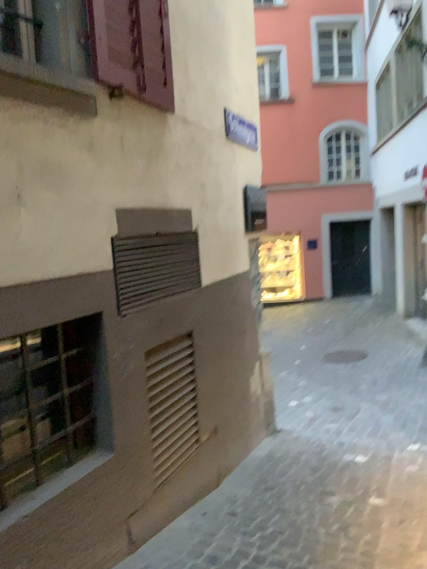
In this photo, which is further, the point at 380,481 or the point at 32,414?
the point at 380,481

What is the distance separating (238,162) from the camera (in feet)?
13.2

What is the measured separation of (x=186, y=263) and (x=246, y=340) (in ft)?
3.91

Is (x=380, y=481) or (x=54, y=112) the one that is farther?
(x=380, y=481)

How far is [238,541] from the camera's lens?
2.61 metres

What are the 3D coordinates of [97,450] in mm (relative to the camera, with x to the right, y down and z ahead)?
(-543, 775, 2397)

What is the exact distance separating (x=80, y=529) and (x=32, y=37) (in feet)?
7.02

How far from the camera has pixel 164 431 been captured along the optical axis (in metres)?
2.81

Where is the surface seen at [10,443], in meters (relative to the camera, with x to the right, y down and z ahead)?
(-0.84, 0.66, 2.13)

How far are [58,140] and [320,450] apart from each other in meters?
3.14

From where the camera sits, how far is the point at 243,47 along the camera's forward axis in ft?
13.6

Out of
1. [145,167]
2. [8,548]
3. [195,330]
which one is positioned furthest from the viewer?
[195,330]

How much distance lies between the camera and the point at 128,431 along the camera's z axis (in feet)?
8.10

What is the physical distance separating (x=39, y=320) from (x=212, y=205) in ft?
5.79

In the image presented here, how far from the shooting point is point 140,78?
8.35ft

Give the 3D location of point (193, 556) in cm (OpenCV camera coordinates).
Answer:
(-10, 130, 246)

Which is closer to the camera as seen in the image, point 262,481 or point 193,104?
point 193,104

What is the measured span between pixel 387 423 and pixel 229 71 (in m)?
3.37

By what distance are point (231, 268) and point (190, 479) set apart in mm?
1510

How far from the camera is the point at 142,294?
104 inches

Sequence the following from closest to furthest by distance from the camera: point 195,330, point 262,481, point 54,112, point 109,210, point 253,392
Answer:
1. point 54,112
2. point 109,210
3. point 195,330
4. point 262,481
5. point 253,392

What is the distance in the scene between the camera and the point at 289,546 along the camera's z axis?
2578 millimetres

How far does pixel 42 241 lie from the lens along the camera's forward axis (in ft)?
6.61
